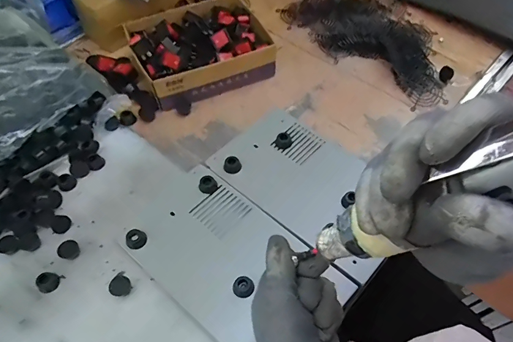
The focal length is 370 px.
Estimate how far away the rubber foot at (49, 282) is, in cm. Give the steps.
Opposite edges: (35, 282), (60, 282)
True span ~ 3.1 cm
Apparent span = 60 - 35 = 25 px
Distance = focal length * true span / apparent span = 370 * 3.1 / 25 = 45.9 cm
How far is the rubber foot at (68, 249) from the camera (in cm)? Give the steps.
Opposite edges: (56, 251), (80, 251)
True span ~ 3.1 cm
Apparent span = 80 - 56 = 24 px
Distance = focal length * true span / apparent span = 370 * 3.1 / 24 = 47.8 cm
